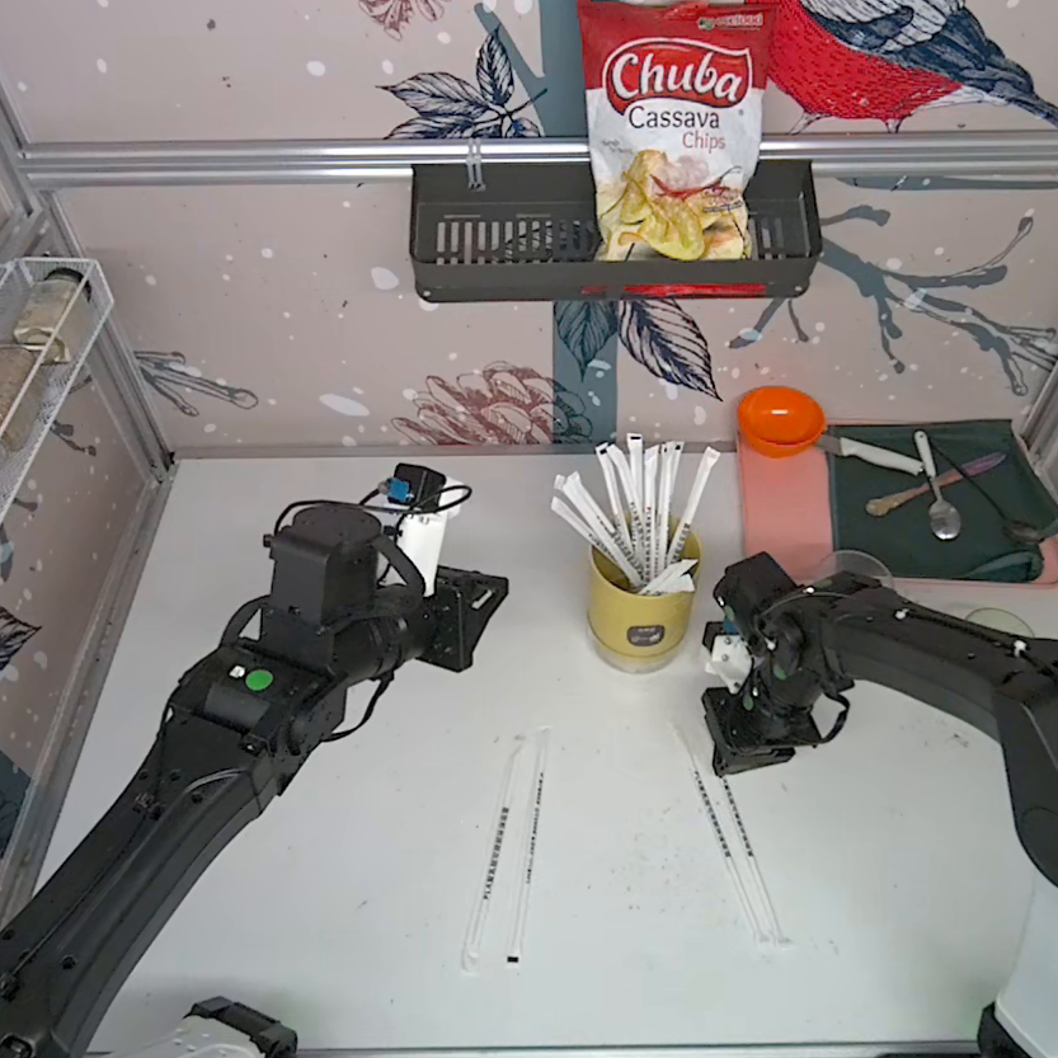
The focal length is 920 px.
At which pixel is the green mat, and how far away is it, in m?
(981, 507), 1.154 m
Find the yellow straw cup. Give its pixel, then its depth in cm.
(634, 631), 93.8 cm
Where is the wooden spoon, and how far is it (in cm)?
(877, 508), 115.0 cm
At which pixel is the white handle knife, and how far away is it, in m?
(847, 445), 1.212 m
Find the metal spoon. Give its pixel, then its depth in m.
(945, 521), 1.146 m
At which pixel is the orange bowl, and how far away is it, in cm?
(772, 421), 119.4 cm
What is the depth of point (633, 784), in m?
0.93
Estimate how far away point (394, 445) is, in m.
1.27
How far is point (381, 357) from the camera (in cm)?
118.2
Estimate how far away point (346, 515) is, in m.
0.61
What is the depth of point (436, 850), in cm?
88.5
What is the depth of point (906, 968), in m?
0.83
